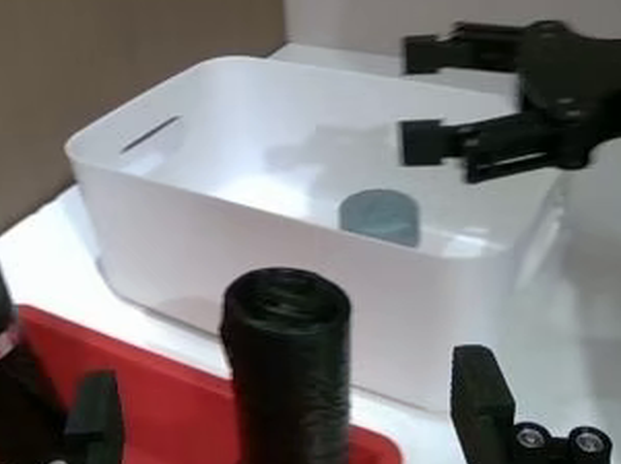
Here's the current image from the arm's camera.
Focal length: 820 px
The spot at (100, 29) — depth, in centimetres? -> 68.6 centimetres from the camera.
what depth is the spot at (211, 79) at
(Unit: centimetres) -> Roughly 64.2 centimetres.
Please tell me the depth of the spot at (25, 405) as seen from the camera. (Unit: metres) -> 0.399 metres from the camera.
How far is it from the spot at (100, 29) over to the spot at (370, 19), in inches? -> That's roughly 13.3 inches.
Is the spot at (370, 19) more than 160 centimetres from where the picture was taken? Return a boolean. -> false
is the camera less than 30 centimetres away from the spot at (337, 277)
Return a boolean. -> false
